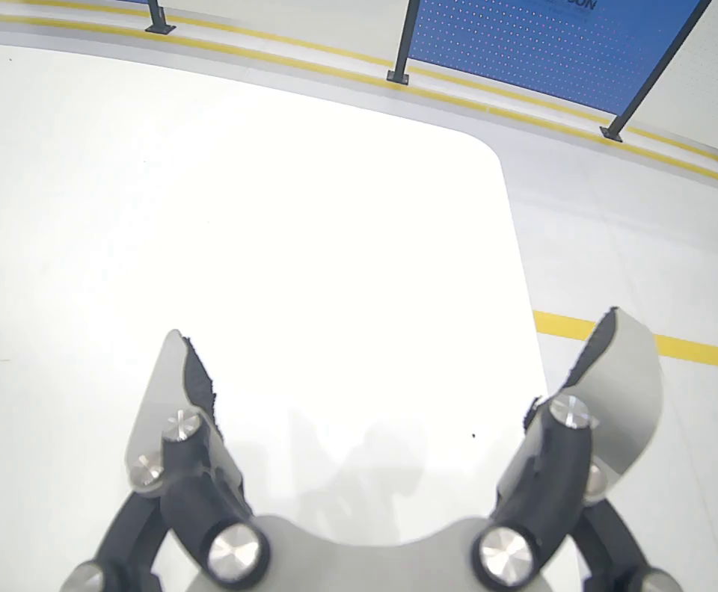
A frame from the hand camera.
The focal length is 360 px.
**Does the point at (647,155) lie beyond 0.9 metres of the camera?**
yes

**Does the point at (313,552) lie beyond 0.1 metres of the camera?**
no

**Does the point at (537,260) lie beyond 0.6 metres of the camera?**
yes

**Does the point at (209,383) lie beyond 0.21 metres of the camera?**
no

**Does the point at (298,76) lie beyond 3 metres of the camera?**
no

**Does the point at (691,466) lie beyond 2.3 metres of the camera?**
no

